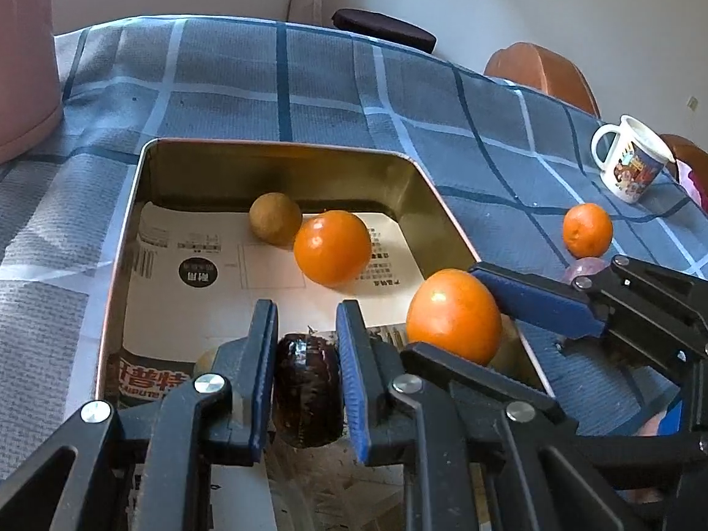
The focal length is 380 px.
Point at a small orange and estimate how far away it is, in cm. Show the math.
Location: (331, 246)
Opposite edges: (296, 263), (369, 233)
Span in the image = √((369 − 296)² + (263 − 233)²) = 79 px
True span ≈ 3.8 cm
Distance = focal length × true span / span in the image = 380 × 3.8 / 79 = 18.3 cm
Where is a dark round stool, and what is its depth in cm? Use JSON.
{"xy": [361, 22], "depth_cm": 187.4}
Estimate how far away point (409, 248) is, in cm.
21.8
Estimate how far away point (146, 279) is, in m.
0.161
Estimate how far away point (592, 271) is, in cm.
17.1
